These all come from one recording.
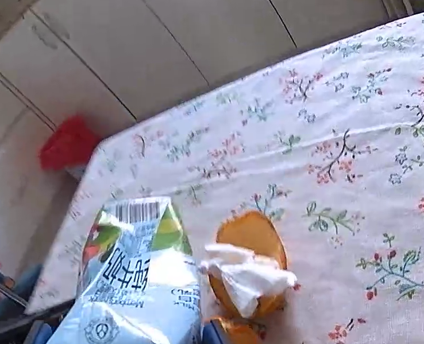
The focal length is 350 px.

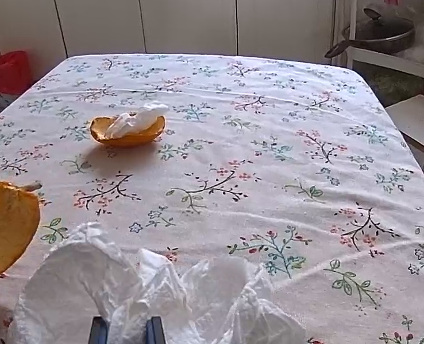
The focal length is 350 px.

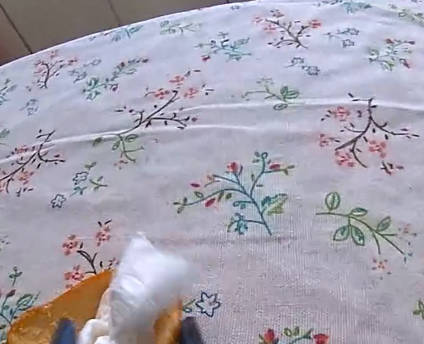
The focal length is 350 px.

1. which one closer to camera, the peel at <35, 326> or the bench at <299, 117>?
The peel is nearer.
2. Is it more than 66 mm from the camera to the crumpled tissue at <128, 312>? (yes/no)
Yes.
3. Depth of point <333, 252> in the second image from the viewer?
223 mm from the camera.
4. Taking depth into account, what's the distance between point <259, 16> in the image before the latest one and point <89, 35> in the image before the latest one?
Around 696 mm, point to point.
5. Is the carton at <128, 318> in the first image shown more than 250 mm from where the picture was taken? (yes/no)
No.
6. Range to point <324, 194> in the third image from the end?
About 237 mm.
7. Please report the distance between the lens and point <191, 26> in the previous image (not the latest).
It's 1309 mm away.
